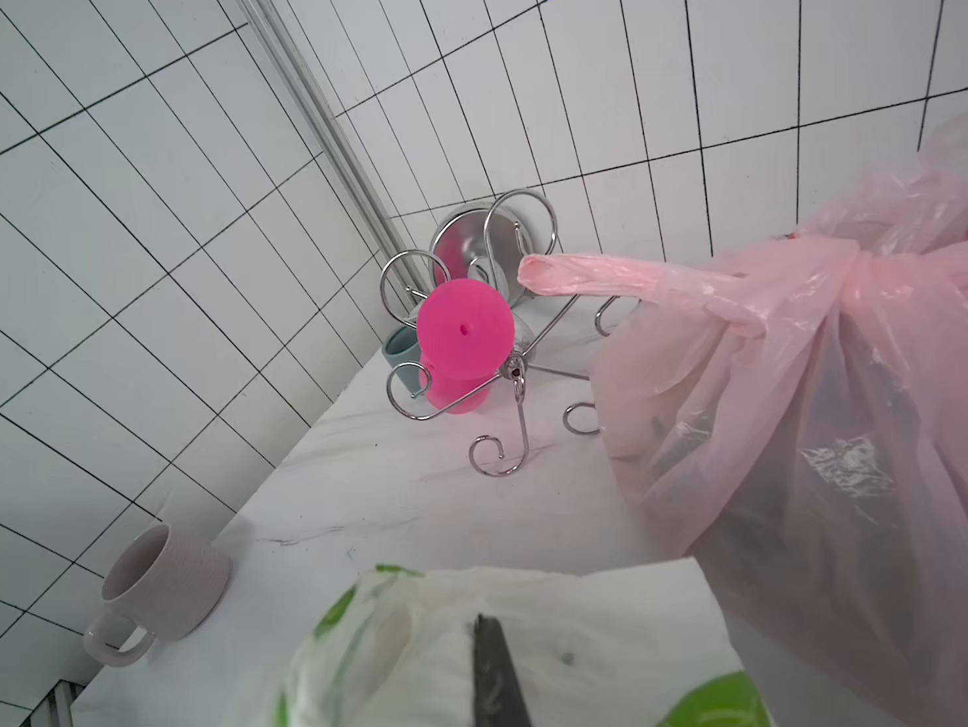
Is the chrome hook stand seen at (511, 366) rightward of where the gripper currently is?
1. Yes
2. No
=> 1. Yes
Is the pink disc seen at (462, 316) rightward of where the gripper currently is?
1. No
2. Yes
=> 1. No
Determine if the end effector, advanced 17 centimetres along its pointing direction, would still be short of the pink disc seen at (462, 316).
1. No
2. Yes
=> 2. Yes
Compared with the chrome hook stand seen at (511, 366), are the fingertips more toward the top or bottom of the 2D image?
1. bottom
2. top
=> 1. bottom
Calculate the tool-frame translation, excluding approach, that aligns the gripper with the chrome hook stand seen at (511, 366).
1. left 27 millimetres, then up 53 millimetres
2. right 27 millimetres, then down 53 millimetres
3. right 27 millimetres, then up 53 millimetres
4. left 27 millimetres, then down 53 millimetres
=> 2. right 27 millimetres, then down 53 millimetres
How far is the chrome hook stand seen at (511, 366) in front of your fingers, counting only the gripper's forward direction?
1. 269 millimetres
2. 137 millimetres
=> 1. 269 millimetres
